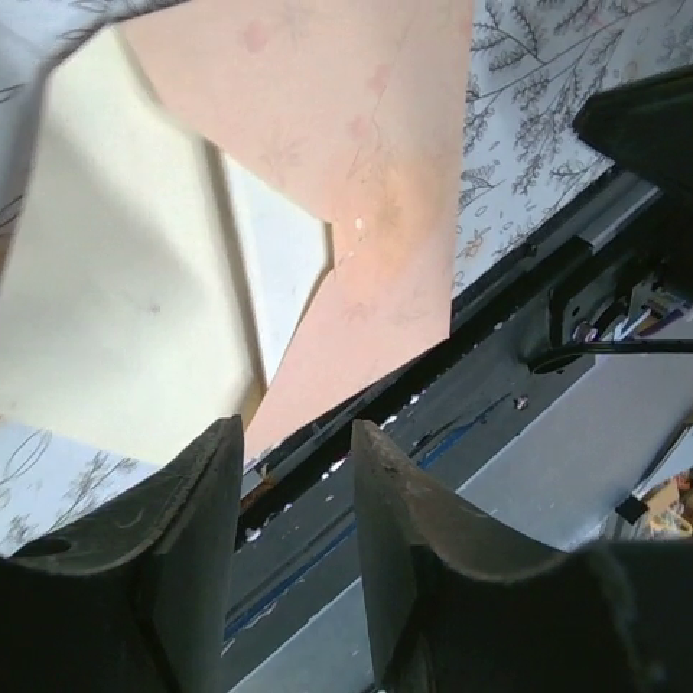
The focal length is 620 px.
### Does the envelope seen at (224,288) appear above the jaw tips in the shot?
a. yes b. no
a.

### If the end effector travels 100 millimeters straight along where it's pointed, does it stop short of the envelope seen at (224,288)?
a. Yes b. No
b.

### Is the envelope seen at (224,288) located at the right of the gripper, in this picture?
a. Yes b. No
b.

